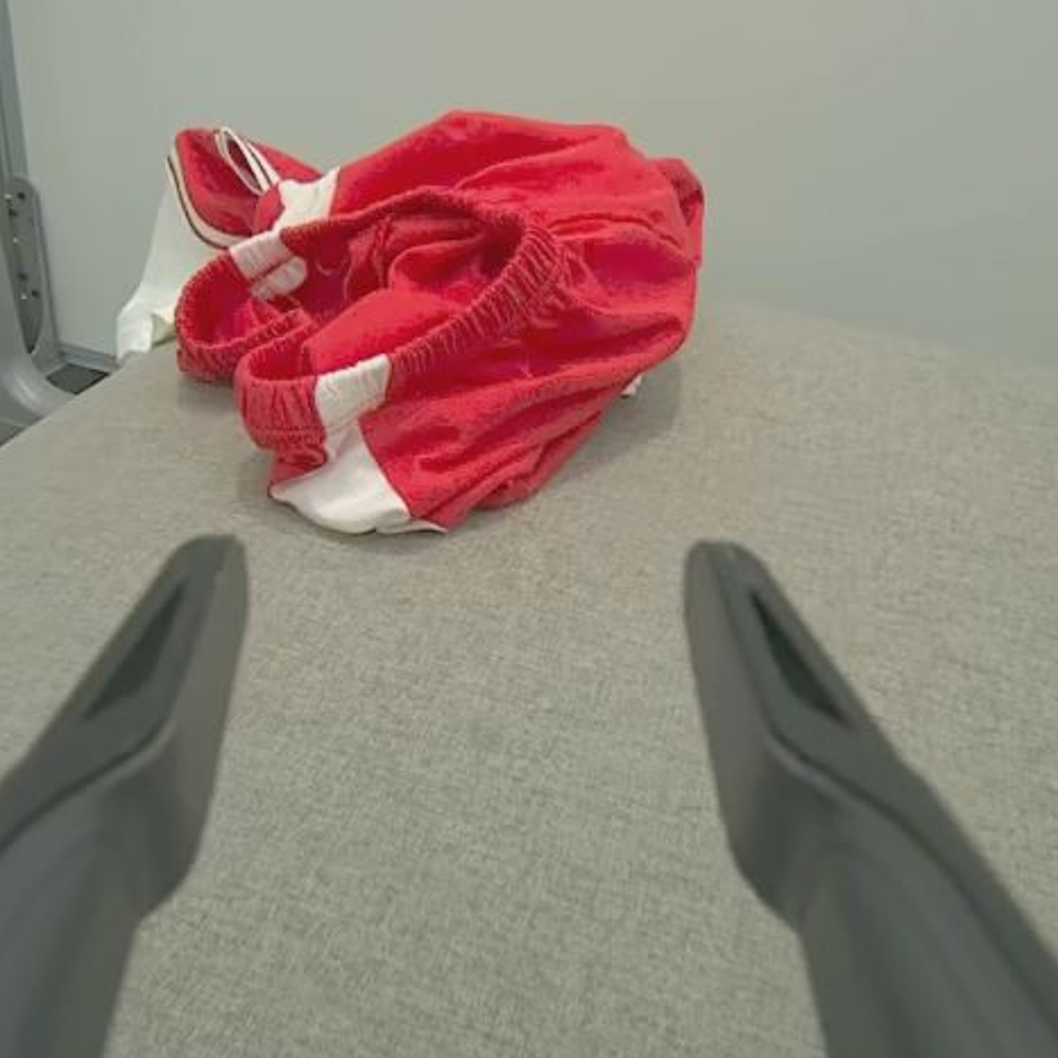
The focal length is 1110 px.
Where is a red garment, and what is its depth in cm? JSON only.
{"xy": [436, 306], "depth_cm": 34.2}
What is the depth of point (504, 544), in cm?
32.9
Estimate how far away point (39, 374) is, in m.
1.035
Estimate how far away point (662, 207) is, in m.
0.390
